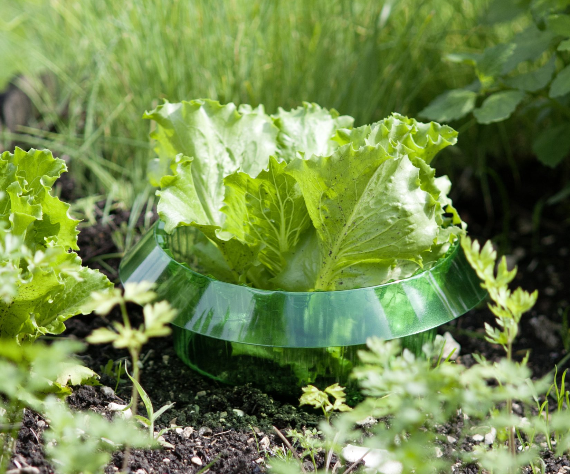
What depth would a depth sensor at the camera report for the translucent plastic ring near x=293, y=309 (millimetres)?
approximately 537 mm
Need the closer of the green leaf near x=356, y=206 and the plant stem near x=510, y=407 to the camera.
the plant stem
i need the depth for the lettuce plant near x=304, y=193
Answer in millimetres.
approximately 541 mm
How far from the lettuce plant near x=304, y=193 is the plant stem near x=510, y=407 (millimetres)?
approximately 177 mm
What is the distance between the camera and the small green weed near x=134, y=336 (millimetres)?
approximately 438 mm
